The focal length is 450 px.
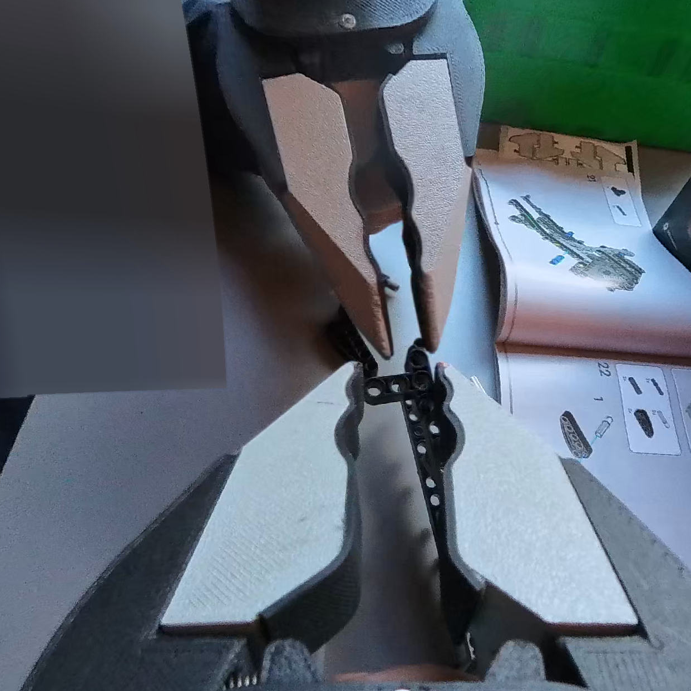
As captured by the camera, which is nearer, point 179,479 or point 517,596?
point 517,596

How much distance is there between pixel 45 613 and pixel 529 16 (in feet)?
1.40

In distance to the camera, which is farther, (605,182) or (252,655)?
(605,182)

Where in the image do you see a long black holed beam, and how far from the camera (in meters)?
(430, 484), 0.146 meters

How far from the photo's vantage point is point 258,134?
0.552 ft

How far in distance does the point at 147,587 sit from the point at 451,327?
22.4 cm

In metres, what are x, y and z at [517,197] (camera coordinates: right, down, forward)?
(0.125, -0.101, 0.321)

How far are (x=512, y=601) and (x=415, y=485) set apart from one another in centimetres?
15.4

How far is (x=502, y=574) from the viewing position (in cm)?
6.3

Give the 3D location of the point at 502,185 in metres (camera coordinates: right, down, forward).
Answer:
(0.116, -0.111, 0.329)

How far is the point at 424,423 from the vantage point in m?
0.14

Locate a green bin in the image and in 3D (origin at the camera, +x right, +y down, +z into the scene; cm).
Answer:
[618, 22], at (18.1, -20.6, 30.6)

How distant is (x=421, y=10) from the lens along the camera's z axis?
0.570 ft

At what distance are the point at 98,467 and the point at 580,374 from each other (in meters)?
0.25

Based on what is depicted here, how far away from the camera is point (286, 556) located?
0.07 meters

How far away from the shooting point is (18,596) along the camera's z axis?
0.617 ft

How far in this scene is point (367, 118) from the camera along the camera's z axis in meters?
0.20

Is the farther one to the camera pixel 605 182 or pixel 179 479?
pixel 605 182

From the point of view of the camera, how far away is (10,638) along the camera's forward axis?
0.18 metres
